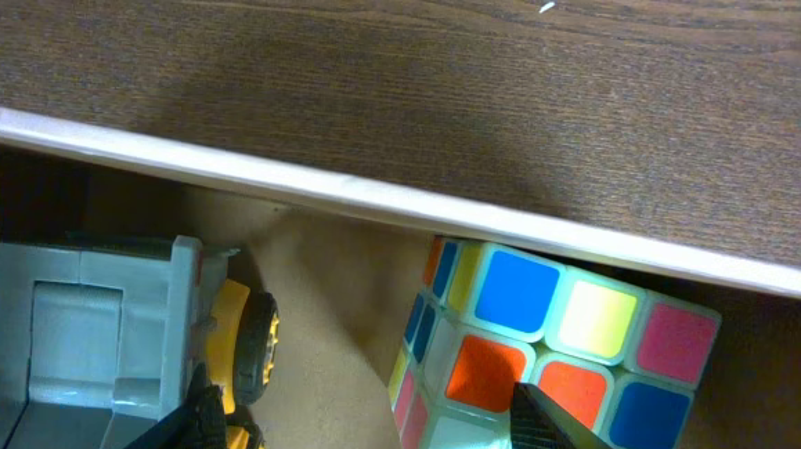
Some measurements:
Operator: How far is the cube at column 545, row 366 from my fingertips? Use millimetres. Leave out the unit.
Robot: 48
